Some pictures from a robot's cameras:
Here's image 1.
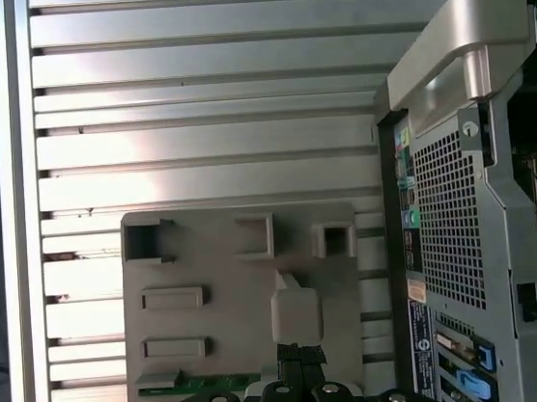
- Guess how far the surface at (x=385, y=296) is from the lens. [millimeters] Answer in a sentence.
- It's roughly 357 mm from the lens.
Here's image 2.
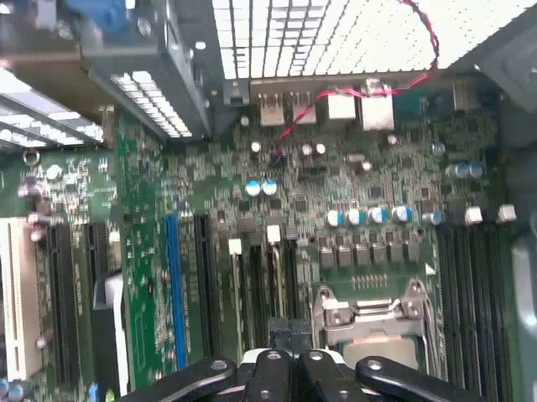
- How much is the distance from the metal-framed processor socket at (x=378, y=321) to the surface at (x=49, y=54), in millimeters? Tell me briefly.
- Roughly 199 mm in a straight line.
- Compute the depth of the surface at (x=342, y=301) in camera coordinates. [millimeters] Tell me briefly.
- 195 mm from the camera.
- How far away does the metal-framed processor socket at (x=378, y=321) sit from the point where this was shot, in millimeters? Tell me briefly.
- Roughly 194 mm.
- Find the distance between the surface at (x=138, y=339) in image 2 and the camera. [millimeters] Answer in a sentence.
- The depth is 129 mm.
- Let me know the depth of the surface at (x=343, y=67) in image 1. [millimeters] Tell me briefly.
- Around 374 mm.
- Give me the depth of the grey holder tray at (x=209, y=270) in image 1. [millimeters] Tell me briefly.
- Depth: 351 mm.
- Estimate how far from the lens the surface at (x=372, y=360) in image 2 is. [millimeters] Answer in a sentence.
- It's about 98 mm away.
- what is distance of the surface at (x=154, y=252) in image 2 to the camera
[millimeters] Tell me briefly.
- Depth: 159 mm.
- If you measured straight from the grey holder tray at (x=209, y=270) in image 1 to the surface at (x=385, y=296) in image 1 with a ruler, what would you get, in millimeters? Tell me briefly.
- Close to 167 mm.
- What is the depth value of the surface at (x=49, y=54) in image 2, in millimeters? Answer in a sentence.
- It's 106 mm away.
